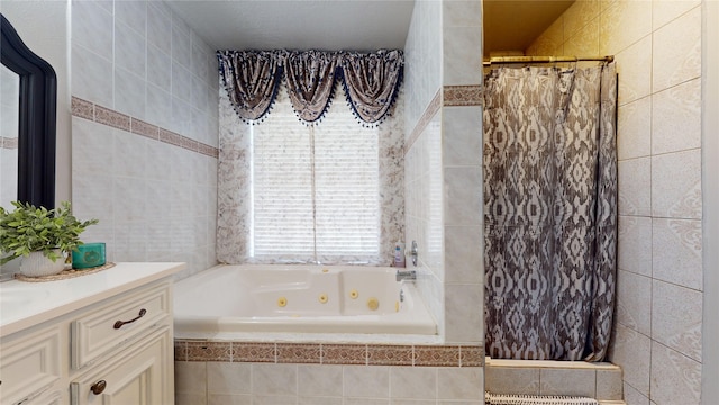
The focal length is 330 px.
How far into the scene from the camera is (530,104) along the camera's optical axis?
1.67 metres

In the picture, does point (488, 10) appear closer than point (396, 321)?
No

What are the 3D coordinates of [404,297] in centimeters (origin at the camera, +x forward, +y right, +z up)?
(190, 27, -56)

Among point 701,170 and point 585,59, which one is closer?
point 701,170

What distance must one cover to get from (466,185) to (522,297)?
30.9 inches

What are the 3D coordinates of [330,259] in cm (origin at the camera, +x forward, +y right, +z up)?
(262, -23, -46)

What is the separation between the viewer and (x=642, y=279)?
147 cm

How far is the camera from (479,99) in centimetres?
133

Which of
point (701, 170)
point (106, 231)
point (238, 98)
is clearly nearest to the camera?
point (701, 170)

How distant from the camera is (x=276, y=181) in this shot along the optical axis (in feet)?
8.63

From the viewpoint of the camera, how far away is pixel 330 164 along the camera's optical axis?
8.58 ft

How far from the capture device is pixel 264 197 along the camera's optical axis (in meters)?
2.63

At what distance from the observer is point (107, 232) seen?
154 cm

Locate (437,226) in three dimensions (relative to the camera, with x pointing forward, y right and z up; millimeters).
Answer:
(1448, 348, -108)

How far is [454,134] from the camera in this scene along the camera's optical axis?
1.34m

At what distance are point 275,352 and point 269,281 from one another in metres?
1.18

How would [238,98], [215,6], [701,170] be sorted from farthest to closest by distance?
1. [238,98]
2. [215,6]
3. [701,170]

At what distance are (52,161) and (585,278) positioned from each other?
2436 millimetres

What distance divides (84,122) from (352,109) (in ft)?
5.47

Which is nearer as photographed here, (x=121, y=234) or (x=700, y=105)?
(x=700, y=105)

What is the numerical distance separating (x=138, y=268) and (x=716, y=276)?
208 cm

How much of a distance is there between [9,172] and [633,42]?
8.66ft

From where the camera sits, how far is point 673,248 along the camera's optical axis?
1.32m
